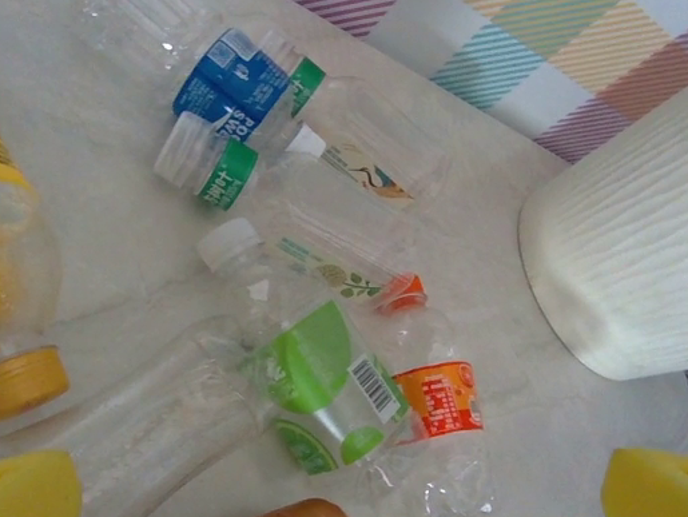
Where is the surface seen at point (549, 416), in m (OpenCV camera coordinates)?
(0.173, 0.133, 0.437)

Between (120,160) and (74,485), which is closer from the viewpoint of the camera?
(74,485)

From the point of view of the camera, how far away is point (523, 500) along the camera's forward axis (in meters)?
0.378

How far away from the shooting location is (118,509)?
0.593 ft

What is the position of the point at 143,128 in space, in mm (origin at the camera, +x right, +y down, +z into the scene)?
(-122, -79, 321)

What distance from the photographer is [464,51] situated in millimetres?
534

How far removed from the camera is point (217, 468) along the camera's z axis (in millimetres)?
261

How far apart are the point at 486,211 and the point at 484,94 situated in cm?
15.4

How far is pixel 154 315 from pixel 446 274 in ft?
0.805

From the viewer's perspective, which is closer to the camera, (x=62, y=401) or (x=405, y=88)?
(x=62, y=401)

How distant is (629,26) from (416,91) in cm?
21.5

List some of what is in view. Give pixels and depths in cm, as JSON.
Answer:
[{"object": "bin", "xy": [664, 251], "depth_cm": 40.4}]

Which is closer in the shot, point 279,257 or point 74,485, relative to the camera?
point 74,485

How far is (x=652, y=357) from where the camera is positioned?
0.459 m

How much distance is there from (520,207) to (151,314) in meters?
0.406

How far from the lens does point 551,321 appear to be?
1.610ft

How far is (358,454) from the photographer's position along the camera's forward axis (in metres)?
0.253

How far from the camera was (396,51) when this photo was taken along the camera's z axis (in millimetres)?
530
